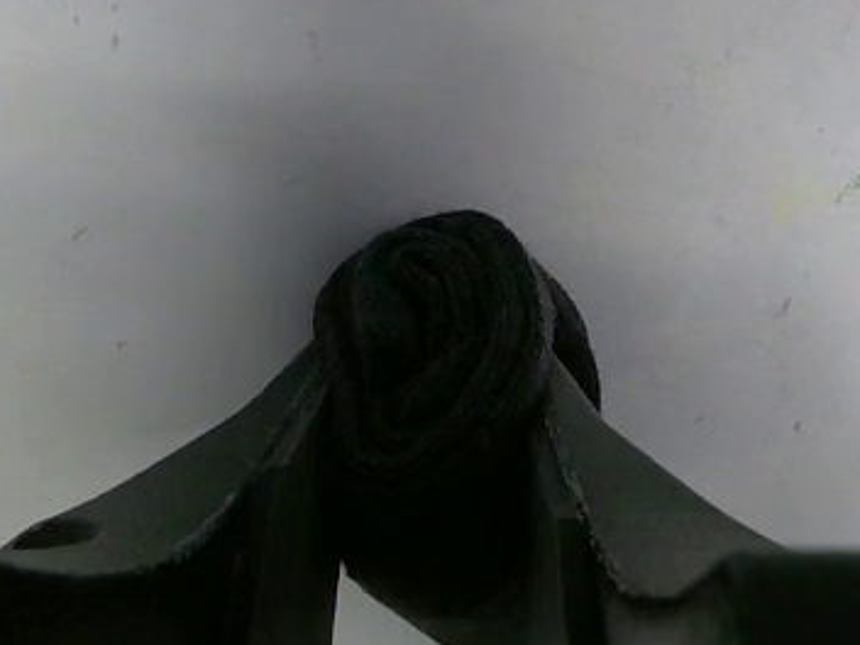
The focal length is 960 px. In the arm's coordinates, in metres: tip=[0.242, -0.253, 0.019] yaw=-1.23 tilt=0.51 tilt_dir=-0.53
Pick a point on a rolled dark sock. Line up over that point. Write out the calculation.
Rolled dark sock: pixel (431, 321)
Going straight down, the gripper lands at: (411, 318)
Error right in the picture ≈ -0.005 m (measured in the arm's xy plane; from this camera angle, the point appears right of the landing spot)
Error up in the picture ≈ 0.018 m
Picture right, in the arm's axes = (cos(yaw), sin(yaw)) = (cos(-1.23), sin(-1.23)) = (0.334, -0.942)
Picture up, in the arm's axes = (-sin(yaw), cos(yaw)) = (0.942, 0.334)
Move = error right × picture right + error up × picture up = -0.005 × (0.334, -0.942) + 0.018 × (0.942, 0.334) = (0.015, 0.011) m
Goal = tip + move = (0.242, -0.253) + (0.015, 0.011) = (0.257, -0.242) m
Length of the move = √(0.015² + 0.011²) = 0.019 m
Lined up already (within 0.02 m)? 0.019 < 0.02, so yes
